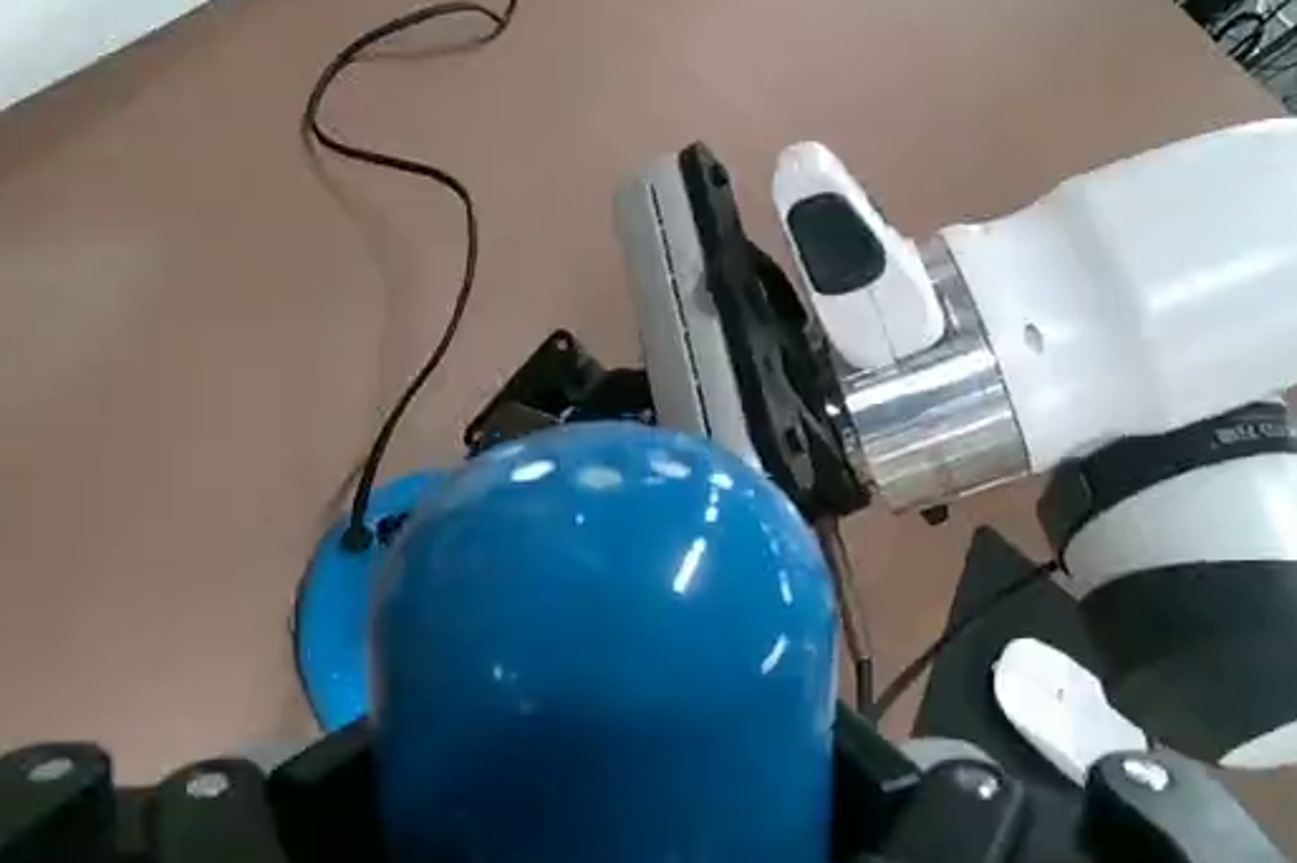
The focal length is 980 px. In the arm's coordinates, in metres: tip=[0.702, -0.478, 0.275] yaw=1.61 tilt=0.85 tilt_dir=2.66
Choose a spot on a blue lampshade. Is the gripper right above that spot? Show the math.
Blue lampshade: at (604, 677)
Where the gripper would land: (634, 666)
Offset right in the image ~ -0.025 m
Offset up in the image ~ -0.015 m
Image right, in the arm's axes = (cos(yaw), sin(yaw)) = (cos(1.61), sin(1.61)) = (-0.039, 0.999)
Image up, in the arm's axes = (-sin(yaw), cos(yaw)) = (-0.999, -0.039)
Move = offset right * image right + offset up * image up = -0.025 * (-0.039, 0.999) + (-0.015) * (-0.999, -0.039) = (0.016, -0.024) m
New position = tip + move = (0.702, -0.478) + (0.016, -0.024) = (0.718, -0.502) m
Length of the move = sqrt(0.016**2 + (-0.024)**2) = 0.029 m
Lined up (within 0.02 m)? 0.029 >= 0.02, so no
